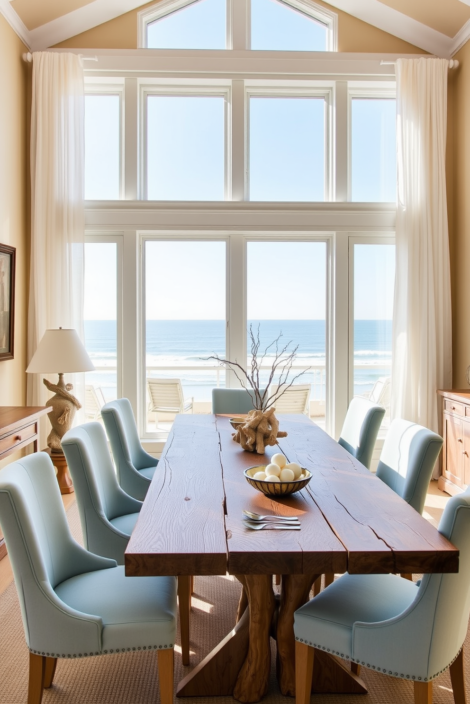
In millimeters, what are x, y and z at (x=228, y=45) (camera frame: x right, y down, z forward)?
(-61, -2741, 4855)

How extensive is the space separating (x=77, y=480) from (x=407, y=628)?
1.31 m

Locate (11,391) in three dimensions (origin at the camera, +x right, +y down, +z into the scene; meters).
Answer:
(-1.81, 0.32, 4.40)

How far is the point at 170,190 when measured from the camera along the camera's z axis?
4.97 meters

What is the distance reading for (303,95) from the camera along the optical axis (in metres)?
5.04

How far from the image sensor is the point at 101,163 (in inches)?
195

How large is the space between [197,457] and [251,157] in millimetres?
3353

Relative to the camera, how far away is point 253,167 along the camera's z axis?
499 cm

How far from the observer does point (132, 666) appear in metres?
2.17

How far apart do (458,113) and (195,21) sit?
97.5 inches

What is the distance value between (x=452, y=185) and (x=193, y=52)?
2.58 metres

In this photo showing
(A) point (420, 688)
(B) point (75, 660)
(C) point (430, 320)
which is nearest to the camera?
(A) point (420, 688)

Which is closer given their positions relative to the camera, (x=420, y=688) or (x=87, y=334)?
(x=420, y=688)

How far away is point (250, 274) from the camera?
199 inches

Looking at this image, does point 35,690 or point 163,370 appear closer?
point 35,690

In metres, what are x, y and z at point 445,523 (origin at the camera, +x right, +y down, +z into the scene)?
(0.61, 0.50, 1.58)

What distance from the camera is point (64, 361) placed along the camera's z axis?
397 cm

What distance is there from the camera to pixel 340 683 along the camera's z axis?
200 cm

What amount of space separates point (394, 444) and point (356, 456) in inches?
16.7

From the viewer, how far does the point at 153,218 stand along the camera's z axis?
484 centimetres

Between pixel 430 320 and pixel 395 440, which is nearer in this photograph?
pixel 395 440

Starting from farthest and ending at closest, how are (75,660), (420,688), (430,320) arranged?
(430,320) → (75,660) → (420,688)

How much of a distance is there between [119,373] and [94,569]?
10.0 ft
